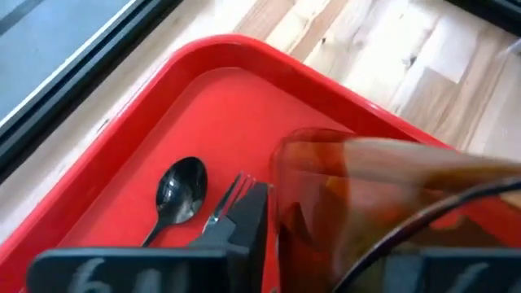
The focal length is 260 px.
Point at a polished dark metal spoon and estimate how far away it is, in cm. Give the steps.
Position in the image: (181, 191)
Edges: (156, 198), (200, 208)
Size in the image = √((200 - 156)² + (208 - 198)²) = 45 px
True size ≈ 3.6 cm
Distance from the camera = focal length × true size / size in the image = 260 × 3.6 / 45 = 20.8 cm
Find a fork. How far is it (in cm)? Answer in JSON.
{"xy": [230, 195], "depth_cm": 21.5}
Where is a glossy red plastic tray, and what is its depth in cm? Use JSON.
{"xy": [203, 106], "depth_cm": 23.7}
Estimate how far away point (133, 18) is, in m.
0.25
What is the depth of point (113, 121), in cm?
21.0
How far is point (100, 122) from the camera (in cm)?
23.2
